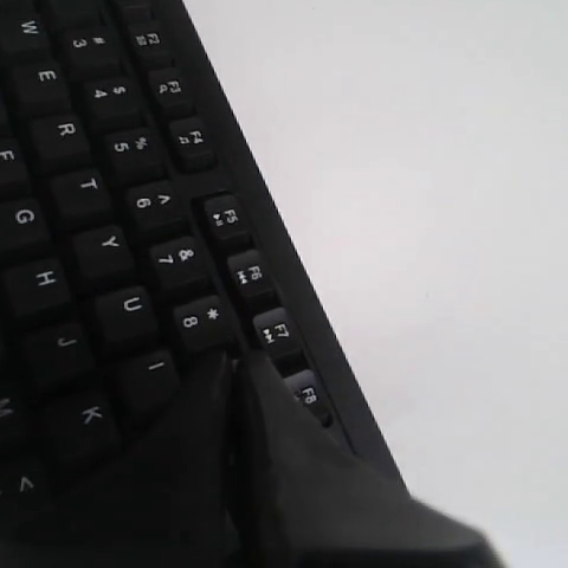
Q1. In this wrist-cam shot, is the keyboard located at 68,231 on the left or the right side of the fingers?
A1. For the keyboard located at 68,231, it's left.

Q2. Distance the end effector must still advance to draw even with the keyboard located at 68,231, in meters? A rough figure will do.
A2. 0.06 m from the fingertips.

